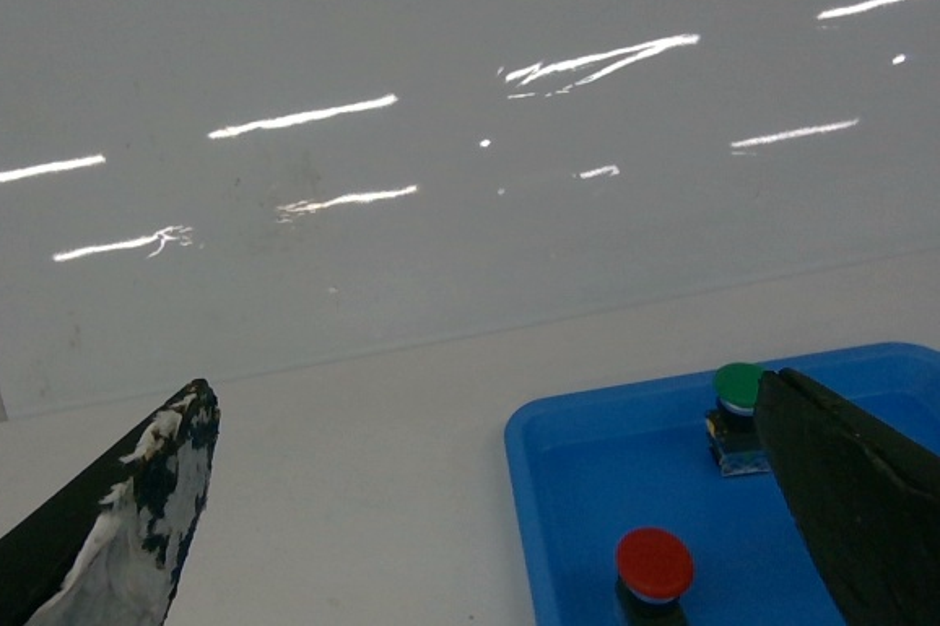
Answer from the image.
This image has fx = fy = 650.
Would a rule saying the gripper must be to the right of the green button @ [735, 382], in the camera's view, be satisfied?
1: yes
2: no
2: no

When packing items in order from the camera's right side to its left side, would the gripper be packed before the green button @ [735, 382]?
1: no
2: yes
1: no

